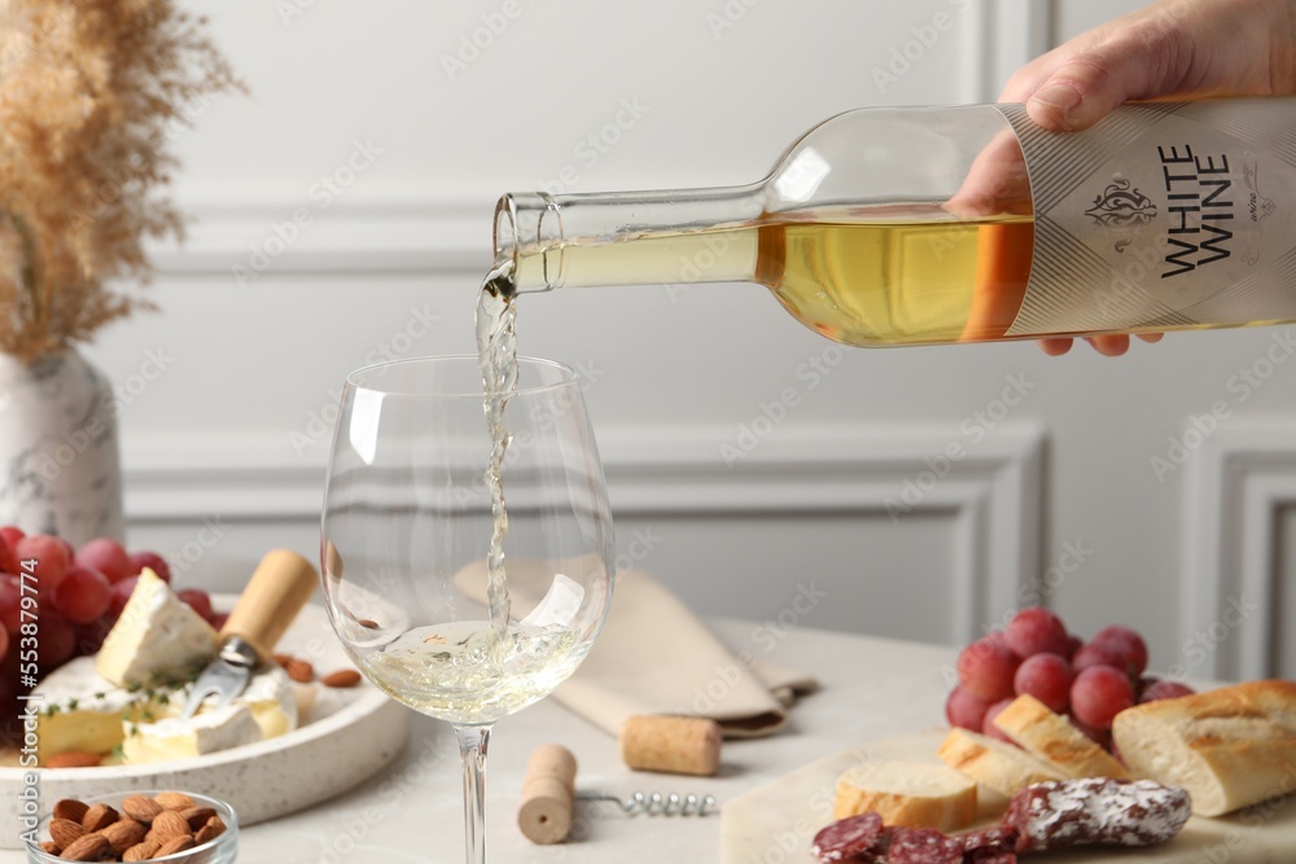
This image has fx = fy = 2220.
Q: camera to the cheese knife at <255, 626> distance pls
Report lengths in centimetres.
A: The cheese knife at <255, 626> appears at a camera distance of 107.2 centimetres.
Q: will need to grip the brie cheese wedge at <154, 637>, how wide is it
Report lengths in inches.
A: From the image, the width of the brie cheese wedge at <154, 637> is estimated at 2.1 inches.
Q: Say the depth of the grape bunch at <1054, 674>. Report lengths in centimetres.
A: From the lens, the grape bunch at <1054, 674> is about 103.3 centimetres away.
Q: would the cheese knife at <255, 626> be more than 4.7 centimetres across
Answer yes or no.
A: no
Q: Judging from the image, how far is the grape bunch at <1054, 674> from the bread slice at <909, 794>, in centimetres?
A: Taking depth into account, the grape bunch at <1054, 674> and the bread slice at <909, 794> are 12.9 centimetres apart.
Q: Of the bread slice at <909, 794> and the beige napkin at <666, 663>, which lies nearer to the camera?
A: Measured from the camera, the closer of the bread slice at <909, 794> and the beige napkin at <666, 663> is the bread slice.
